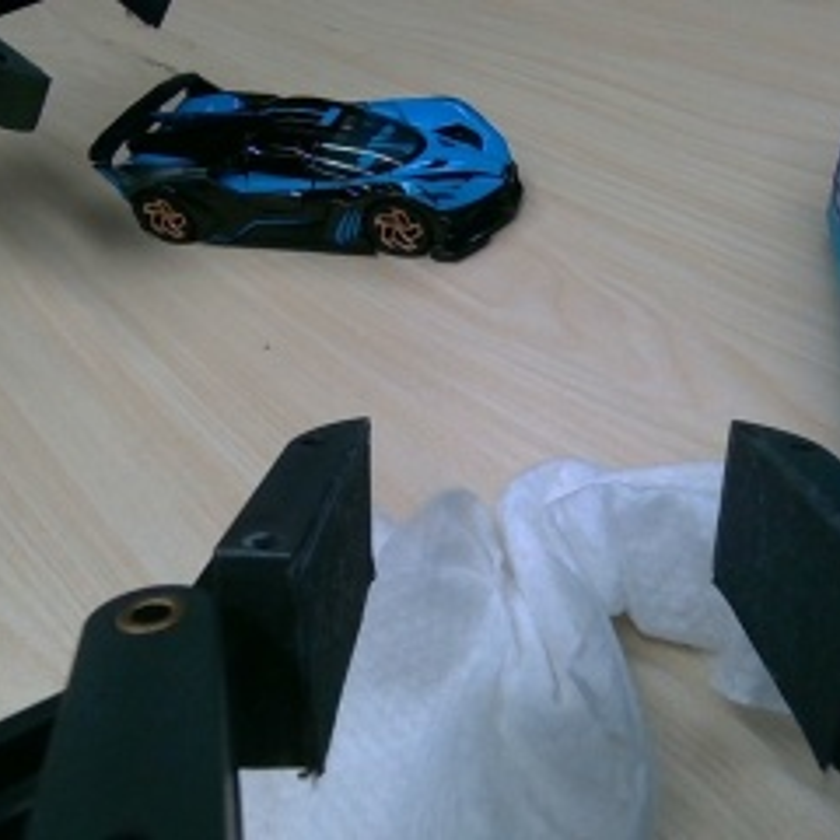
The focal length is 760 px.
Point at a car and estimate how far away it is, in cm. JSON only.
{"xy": [306, 173], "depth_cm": 25.9}
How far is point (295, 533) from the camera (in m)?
0.07
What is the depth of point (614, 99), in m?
0.32
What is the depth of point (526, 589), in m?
0.16
